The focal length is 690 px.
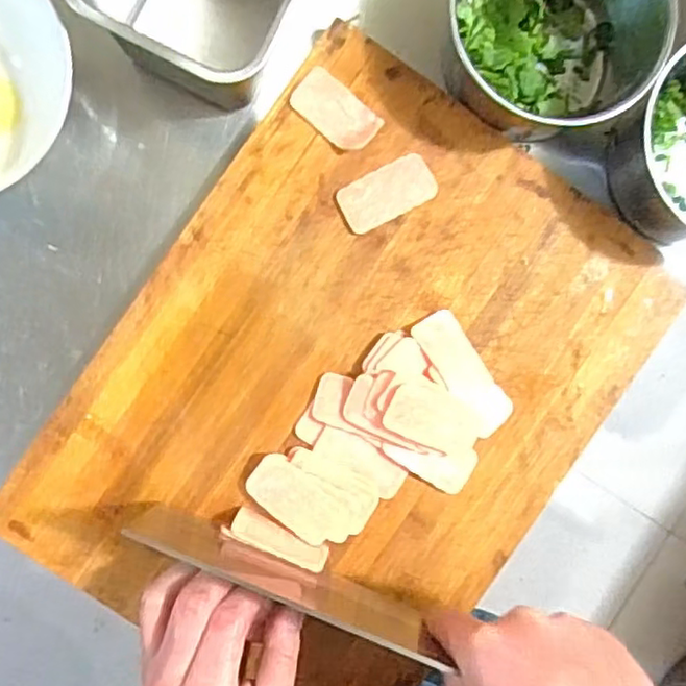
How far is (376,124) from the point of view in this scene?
1.456 ft

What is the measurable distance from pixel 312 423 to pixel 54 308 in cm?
18.9

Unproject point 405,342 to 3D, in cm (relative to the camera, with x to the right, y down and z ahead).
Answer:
(4.0, 0.0, 44.3)

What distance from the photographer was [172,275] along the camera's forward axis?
0.444 m

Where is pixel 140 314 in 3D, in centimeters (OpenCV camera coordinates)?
(-13.1, -1.9, 44.4)

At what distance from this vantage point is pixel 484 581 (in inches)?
18.06

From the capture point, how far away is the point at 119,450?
1.465 ft

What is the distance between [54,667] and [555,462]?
127.7cm

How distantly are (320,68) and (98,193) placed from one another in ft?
0.557

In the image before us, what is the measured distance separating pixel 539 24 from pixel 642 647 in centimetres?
131.8

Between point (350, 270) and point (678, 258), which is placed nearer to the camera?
point (350, 270)

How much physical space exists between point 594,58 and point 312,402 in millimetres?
303

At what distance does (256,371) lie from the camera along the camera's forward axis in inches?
17.70

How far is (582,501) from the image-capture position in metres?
1.366

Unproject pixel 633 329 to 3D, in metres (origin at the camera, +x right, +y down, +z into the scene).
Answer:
(0.194, -0.009, 0.458)

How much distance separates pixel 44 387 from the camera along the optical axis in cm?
46.0

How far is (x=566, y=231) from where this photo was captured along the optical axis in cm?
45.4

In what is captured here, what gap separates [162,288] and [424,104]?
0.684ft

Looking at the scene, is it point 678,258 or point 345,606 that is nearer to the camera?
point 345,606

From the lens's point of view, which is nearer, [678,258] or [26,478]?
[26,478]

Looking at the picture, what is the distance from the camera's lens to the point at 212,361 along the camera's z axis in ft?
1.469
